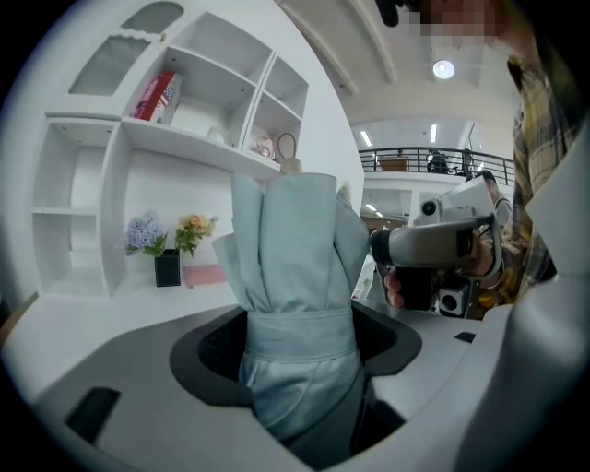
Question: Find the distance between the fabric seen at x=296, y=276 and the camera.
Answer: 8.4 centimeters

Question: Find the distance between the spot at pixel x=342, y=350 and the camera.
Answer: 7.2 centimeters

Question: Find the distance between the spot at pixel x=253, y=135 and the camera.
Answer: 66.9 centimeters

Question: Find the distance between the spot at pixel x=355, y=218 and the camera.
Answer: 9.7 centimeters

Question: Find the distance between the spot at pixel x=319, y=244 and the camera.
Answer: 8.7 centimeters

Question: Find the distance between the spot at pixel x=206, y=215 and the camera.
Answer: 59.4 centimeters

